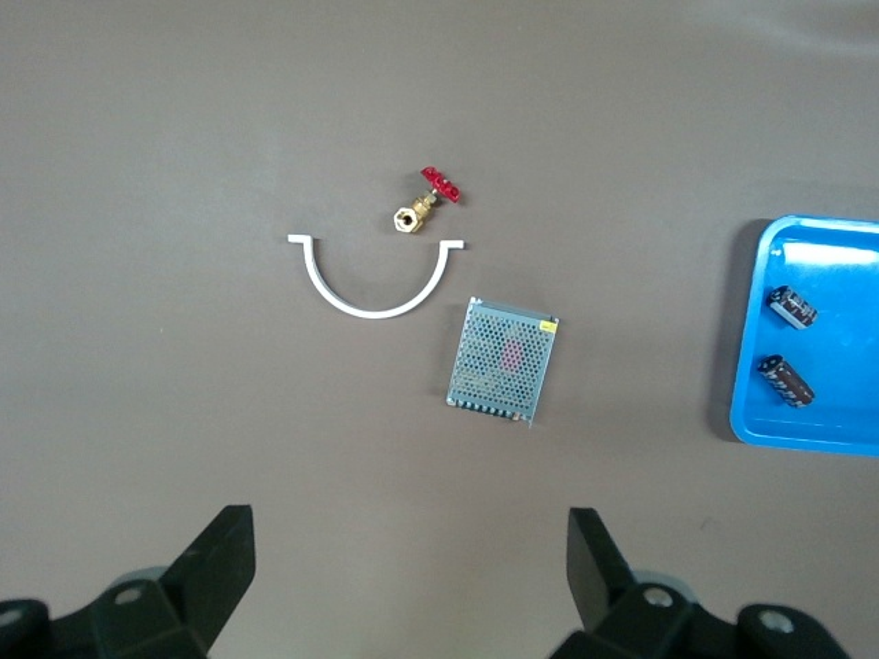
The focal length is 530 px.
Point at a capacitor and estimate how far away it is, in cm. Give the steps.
Location: (787, 380)
Edge pixels: (765, 358), (806, 404)
Span in pixels = sqrt((806 - 765)^2 + (404 - 358)^2) = 62 px
Actual span ≈ 7.0 cm
Depth = focal length * actual span / span in pixels = 530 * 7.0 / 62 = 59.8 cm
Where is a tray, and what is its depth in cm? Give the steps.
Location: (749, 412)
Edge pixels: (802, 449), (822, 216)
Span in pixels = sqrt((822 - 802)^2 + (449 - 216)^2) = 234 px
Actual span ≈ 26.4 cm
Depth = focal length * actual span / span in pixels = 530 * 26.4 / 234 = 59.8 cm
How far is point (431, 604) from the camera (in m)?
0.68
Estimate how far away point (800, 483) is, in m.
0.65
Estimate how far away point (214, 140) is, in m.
0.61
